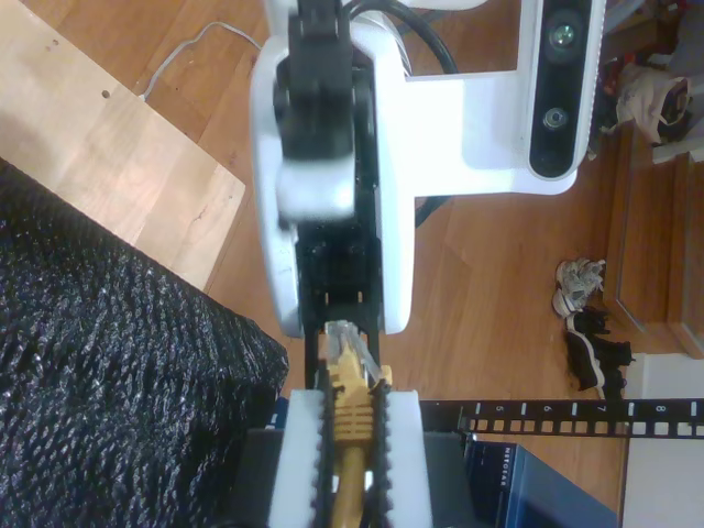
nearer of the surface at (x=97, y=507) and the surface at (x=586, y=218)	surface at (x=97, y=507)
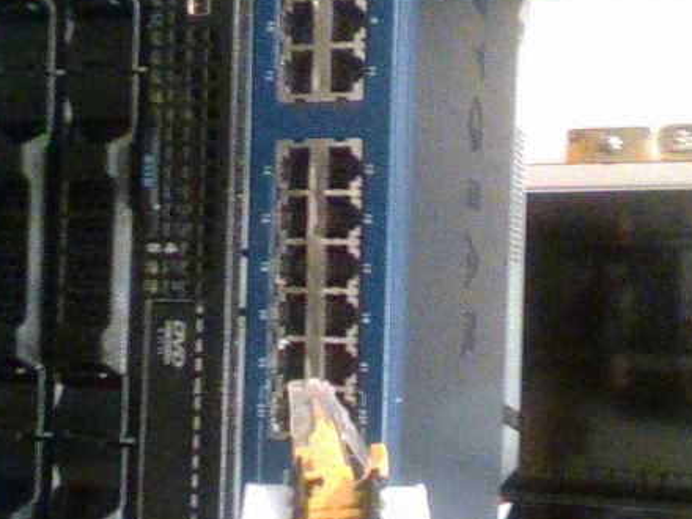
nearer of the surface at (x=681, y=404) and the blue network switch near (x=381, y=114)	blue network switch near (x=381, y=114)
